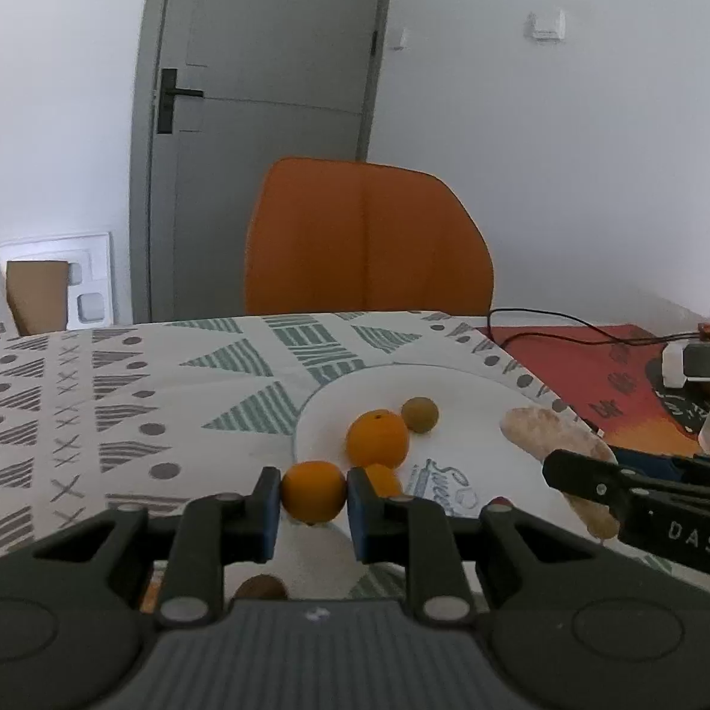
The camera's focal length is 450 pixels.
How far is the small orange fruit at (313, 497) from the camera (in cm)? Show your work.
Real size ~ 2.0 cm
Edge pixels: (313, 461), (313, 525)
Size in the image = 525 - 461 = 64 px
Depth = focal length * real size / size in the image = 450 * 2.0 / 64 = 14.1 cm
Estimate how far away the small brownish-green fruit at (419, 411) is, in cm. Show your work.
Real size ~ 2.8 cm
Edge pixels: (412, 397), (429, 431)
Size in the image = sqrt((429 - 412)**2 + (431 - 397)**2) = 38 px
Depth = focal length * real size / size in the image = 450 * 2.8 / 38 = 33.2 cm
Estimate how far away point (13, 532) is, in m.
0.196
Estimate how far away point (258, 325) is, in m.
0.454
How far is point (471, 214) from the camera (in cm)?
114.4
